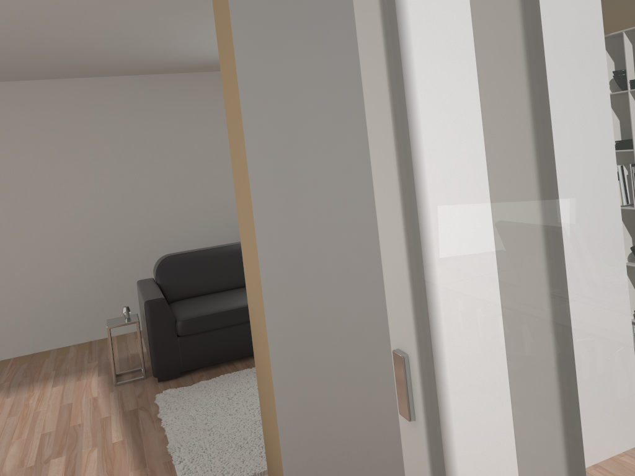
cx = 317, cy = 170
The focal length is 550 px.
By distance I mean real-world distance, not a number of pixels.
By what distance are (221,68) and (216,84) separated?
3.87 metres

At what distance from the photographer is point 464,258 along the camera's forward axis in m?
1.04

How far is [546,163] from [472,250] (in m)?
0.25

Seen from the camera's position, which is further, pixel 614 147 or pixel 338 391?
pixel 338 391

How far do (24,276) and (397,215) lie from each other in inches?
201

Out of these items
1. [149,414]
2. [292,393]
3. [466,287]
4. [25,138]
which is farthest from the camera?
[25,138]

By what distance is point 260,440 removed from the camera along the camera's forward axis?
3080 millimetres

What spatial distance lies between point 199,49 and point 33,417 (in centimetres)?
309

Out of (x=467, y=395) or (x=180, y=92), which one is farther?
(x=180, y=92)

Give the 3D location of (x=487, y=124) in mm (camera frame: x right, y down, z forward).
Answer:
(292, -80, 939)

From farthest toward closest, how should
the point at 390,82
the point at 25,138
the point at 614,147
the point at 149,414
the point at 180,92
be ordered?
the point at 180,92, the point at 25,138, the point at 149,414, the point at 390,82, the point at 614,147

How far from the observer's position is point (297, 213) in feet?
6.72

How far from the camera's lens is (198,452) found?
3.03 m

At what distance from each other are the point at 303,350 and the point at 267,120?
0.87m

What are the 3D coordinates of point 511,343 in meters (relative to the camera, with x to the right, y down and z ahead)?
(0.34, 0.30, 0.95)

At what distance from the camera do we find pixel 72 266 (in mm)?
5405

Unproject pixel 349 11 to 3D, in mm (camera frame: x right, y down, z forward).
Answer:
(125, -624, 2139)

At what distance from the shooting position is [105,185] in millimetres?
5525

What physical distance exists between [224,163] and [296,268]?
4072 millimetres

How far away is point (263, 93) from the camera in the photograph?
78.9 inches

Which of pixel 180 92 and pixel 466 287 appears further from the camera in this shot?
pixel 180 92

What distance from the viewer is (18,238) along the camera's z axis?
523 centimetres

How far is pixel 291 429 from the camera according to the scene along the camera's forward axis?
203cm
